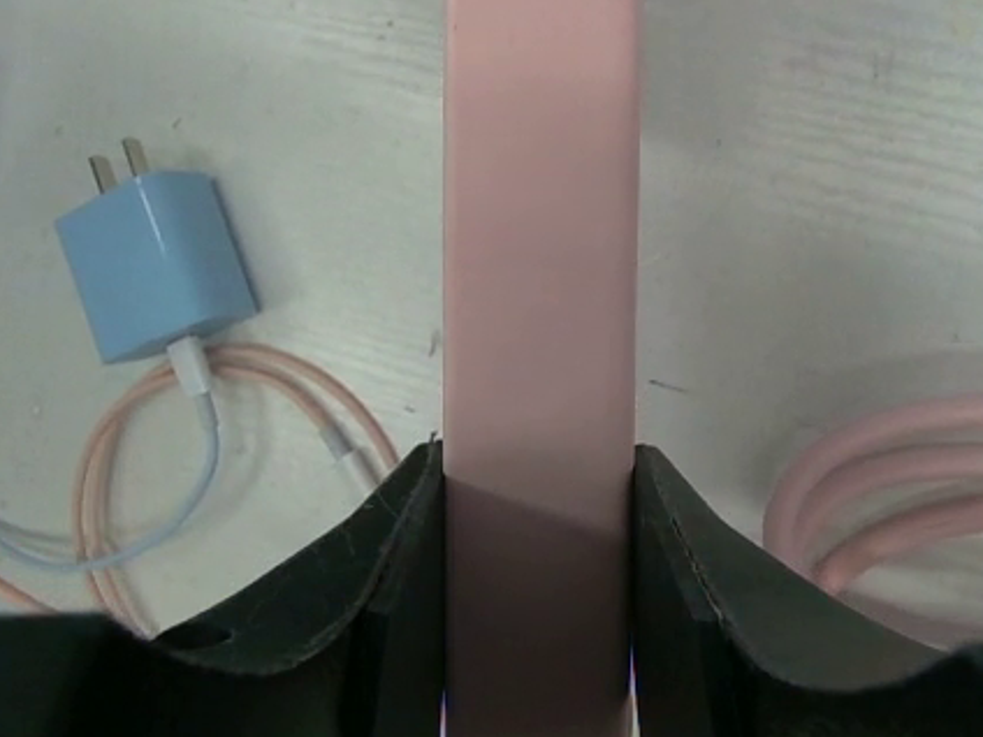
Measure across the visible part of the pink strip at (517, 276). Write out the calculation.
Real size ≈ 2.6 cm
Edges: (444, 275), (636, 278)
Size in pixels = sqrt((636 - 444)^2 + (278 - 275)^2) = 192 px
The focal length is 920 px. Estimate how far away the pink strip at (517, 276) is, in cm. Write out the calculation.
Depth = focal length * real size / size in pixels = 920 * 2.6 / 192 = 12.5 cm
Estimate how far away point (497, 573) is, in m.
0.09
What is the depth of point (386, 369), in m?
0.25
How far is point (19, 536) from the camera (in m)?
0.30
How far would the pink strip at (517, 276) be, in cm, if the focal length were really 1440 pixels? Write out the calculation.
Depth = focal length * real size / size in pixels = 1440 * 2.6 / 192 = 19.5 cm
